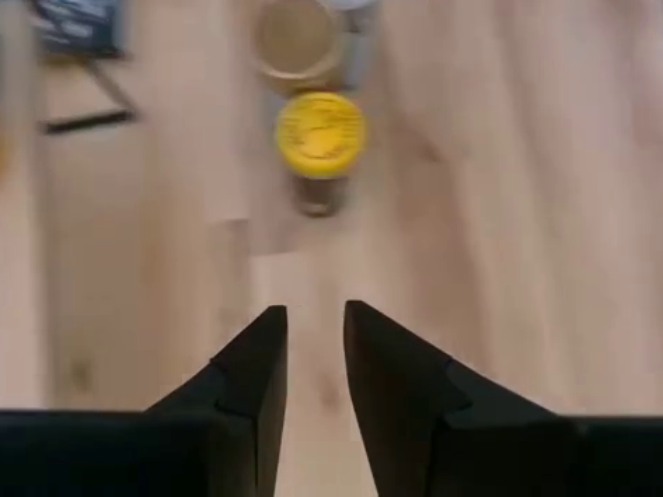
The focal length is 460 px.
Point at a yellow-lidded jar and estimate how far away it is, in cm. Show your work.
Position in the image: (320, 126)
Opposite edges: (282, 154), (359, 154)
Size in pixels = 359 - 282 = 77 px
Physical size ≈ 4.3 cm
Depth = focal length * physical size / size in pixels = 460 * 4.3 / 77 = 25.7 cm
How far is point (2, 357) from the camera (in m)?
0.21
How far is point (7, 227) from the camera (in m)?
0.22
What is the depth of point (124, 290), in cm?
35.8
